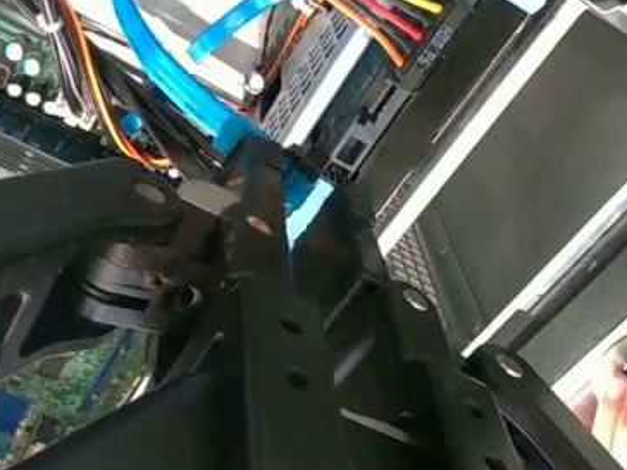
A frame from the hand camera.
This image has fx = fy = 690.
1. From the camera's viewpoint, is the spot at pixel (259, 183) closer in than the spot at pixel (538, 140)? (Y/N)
Y
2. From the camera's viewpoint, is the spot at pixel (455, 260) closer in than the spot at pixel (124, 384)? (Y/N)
Y
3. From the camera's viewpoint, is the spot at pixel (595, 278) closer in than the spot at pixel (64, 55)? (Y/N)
Y
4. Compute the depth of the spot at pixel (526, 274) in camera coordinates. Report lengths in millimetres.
242 mm
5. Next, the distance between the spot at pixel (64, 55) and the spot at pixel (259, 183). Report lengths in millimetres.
156 mm
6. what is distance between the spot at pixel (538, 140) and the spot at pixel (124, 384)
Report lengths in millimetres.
263 mm
